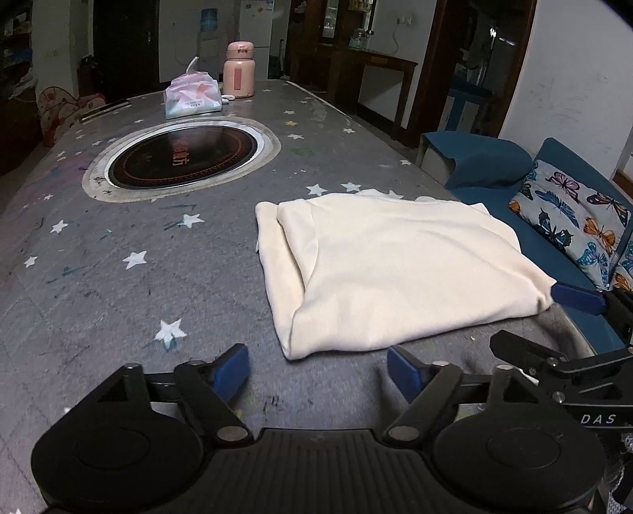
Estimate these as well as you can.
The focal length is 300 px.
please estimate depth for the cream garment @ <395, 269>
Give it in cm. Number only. 21.8
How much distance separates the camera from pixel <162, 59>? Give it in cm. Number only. 296.6
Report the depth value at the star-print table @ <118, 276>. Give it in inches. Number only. 8.1
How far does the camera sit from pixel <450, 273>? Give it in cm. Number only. 22.2
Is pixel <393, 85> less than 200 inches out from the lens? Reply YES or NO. YES
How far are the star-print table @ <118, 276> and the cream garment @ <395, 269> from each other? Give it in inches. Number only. 9.0
